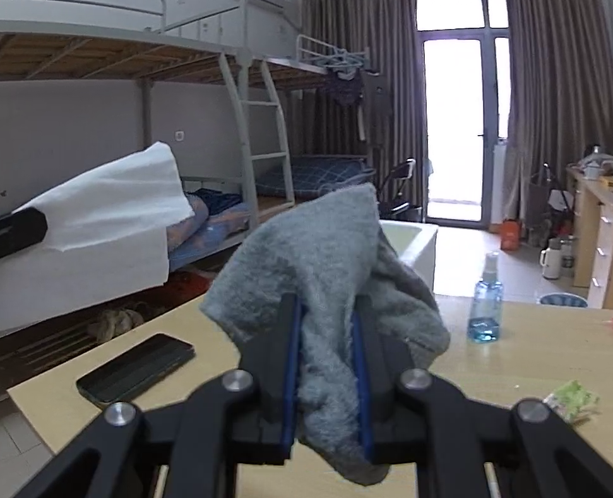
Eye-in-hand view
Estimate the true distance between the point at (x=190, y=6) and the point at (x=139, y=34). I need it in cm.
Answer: 162.9 centimeters
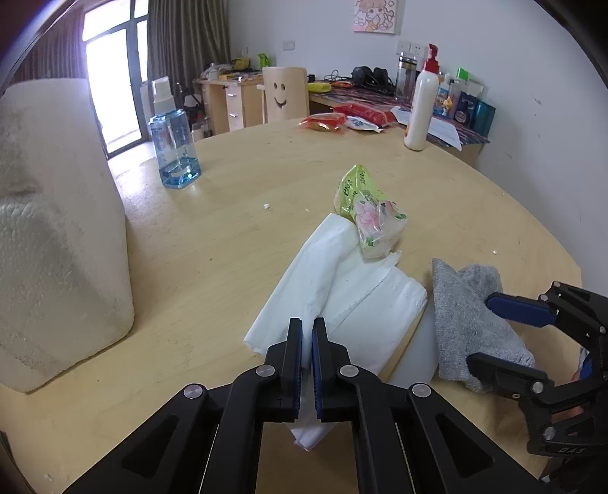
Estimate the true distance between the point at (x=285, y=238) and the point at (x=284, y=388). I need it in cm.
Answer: 12.0 centimeters
